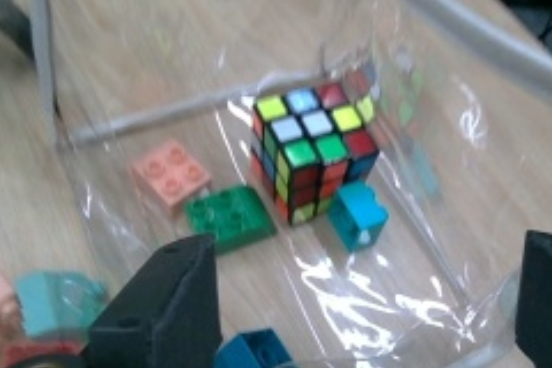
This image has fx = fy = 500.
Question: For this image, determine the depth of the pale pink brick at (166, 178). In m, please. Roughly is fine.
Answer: approx. 0.30 m

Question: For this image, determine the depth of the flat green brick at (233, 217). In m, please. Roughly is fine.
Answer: approx. 0.29 m

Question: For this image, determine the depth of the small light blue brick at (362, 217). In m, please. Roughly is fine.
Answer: approx. 0.29 m

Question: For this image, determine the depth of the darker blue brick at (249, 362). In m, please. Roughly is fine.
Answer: approx. 0.24 m

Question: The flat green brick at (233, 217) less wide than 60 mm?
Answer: yep

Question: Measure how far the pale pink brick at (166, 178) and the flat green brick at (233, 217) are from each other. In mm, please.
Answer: approx. 47 mm

